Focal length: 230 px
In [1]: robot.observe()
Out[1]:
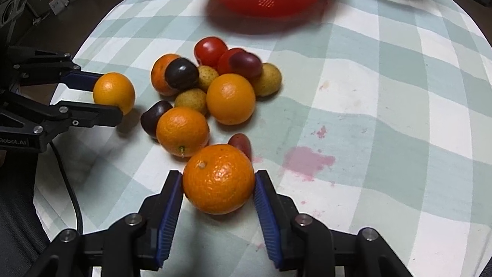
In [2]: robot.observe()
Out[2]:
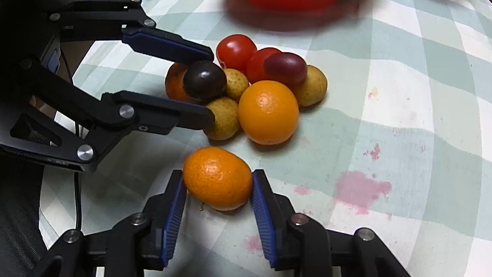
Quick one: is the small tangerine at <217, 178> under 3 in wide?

Yes.

